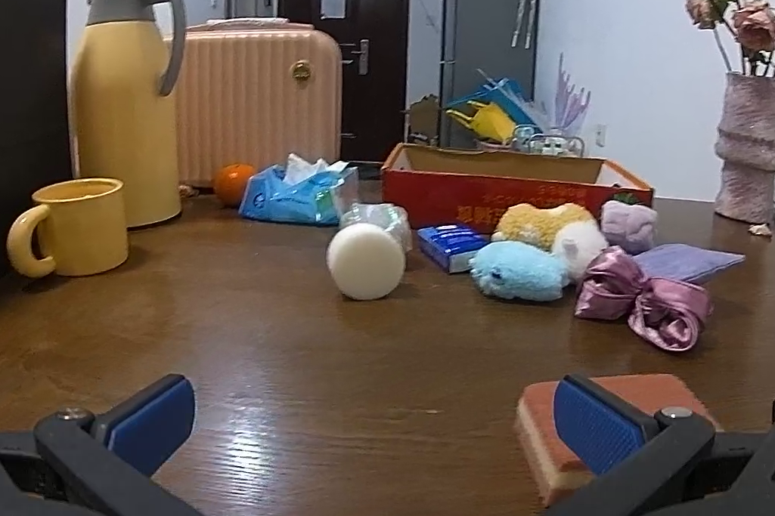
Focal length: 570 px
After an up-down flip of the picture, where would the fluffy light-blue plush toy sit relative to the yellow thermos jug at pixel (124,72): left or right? right
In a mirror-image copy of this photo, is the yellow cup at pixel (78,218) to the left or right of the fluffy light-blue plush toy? right
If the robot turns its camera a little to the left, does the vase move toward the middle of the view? no
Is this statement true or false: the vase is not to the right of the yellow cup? false
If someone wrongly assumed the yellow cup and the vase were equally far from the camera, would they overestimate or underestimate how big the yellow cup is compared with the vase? overestimate
